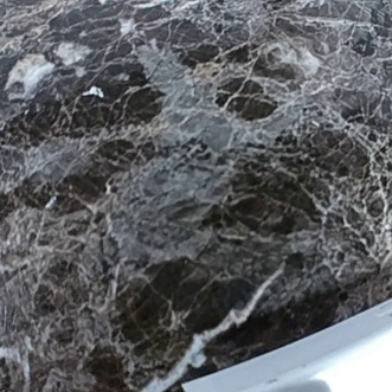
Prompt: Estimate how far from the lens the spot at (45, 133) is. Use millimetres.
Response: 115 millimetres

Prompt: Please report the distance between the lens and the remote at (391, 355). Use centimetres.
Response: 9.6 centimetres

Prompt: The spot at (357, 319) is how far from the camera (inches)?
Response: 4.5 inches

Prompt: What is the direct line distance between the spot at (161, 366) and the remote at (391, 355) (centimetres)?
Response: 6.5 centimetres

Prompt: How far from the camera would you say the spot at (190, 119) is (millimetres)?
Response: 123 millimetres

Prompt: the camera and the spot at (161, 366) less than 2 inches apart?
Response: no

